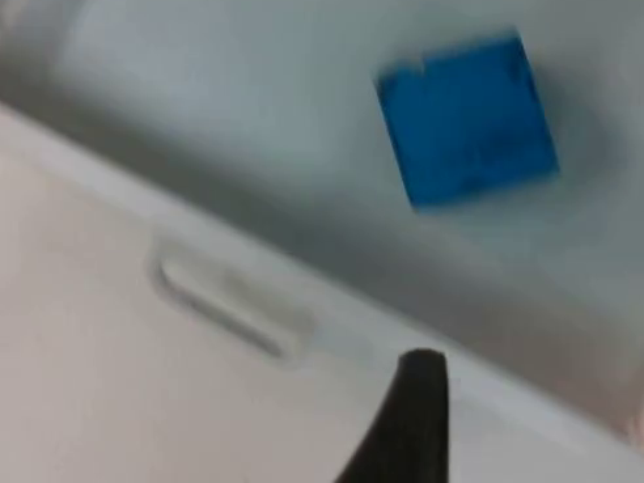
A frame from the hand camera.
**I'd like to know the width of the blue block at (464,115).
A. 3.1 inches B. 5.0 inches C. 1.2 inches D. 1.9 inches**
D

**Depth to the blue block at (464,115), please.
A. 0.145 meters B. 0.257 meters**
B

